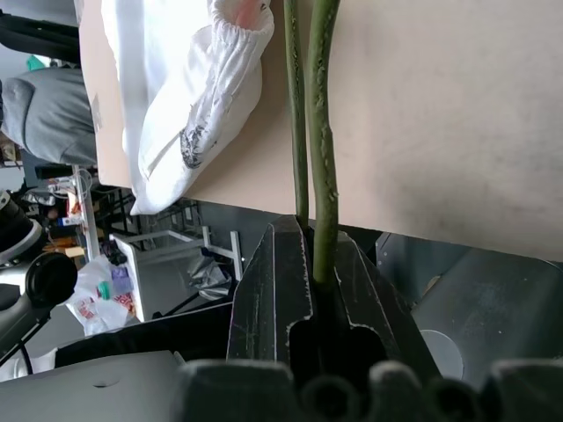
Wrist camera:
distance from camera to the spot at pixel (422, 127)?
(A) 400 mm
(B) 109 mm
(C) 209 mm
B
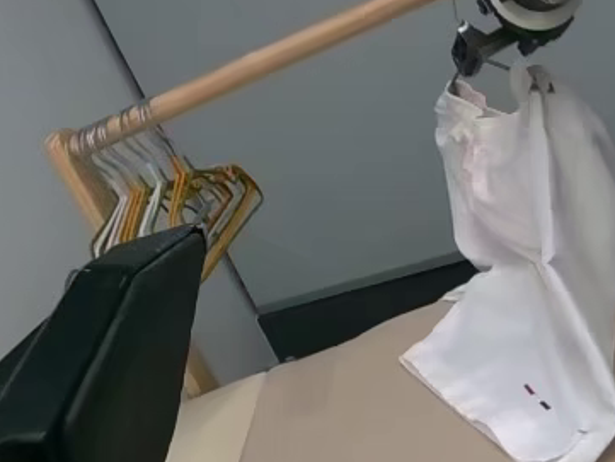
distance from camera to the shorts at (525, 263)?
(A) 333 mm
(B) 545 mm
B
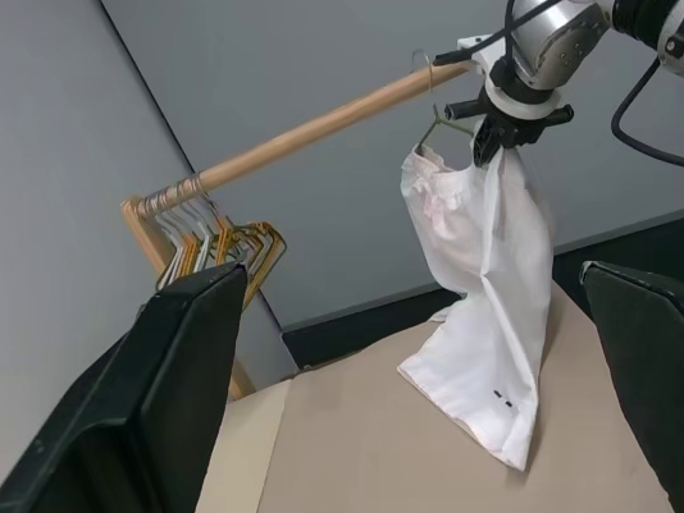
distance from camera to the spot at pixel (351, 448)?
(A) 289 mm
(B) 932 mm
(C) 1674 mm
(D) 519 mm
D
